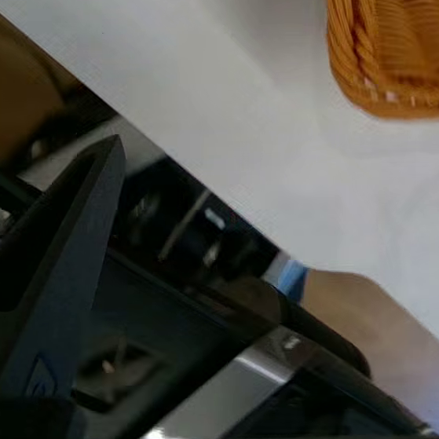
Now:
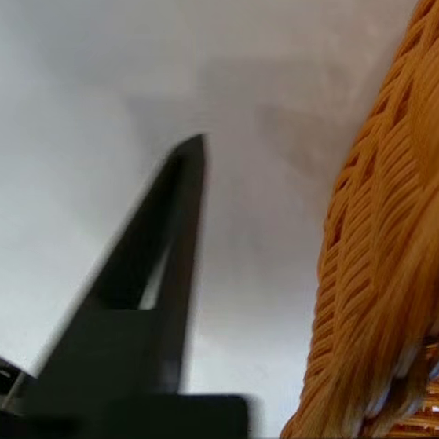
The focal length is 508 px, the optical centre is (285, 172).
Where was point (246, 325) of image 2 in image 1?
[304, 63]
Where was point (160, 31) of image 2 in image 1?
out of view
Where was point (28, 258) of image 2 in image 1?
out of view
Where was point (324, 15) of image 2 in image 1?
out of view
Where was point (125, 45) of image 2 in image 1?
out of view
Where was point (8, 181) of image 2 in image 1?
out of view
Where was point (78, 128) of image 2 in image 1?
out of view
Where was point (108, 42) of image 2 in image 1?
out of view
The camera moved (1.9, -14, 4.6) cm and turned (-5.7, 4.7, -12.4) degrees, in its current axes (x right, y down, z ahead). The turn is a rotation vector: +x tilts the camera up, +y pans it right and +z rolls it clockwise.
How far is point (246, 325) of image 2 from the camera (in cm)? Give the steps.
Match in image 1: (304, 63)
Lens distortion: small
Corrected for the turn = (304, 63) rotated by (5.7, -4.7, 12.4) degrees = (292, 12)
Shift in y = 12 - 325 = -313 px
Pixels from centre = 12 - 172 = -160 px
Depth = (focal length · move down - pixels from centre · move ahead) / shift = (508 · (-14) - (-160) · 4.6) / (-313) = (-7112 - (-736)) / (-313) = -6376 / (-313) = 20.4 cm
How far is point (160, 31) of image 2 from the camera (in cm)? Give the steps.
Match in image 1: out of view, so can't triangulate
Depth ≈ 12.4 cm
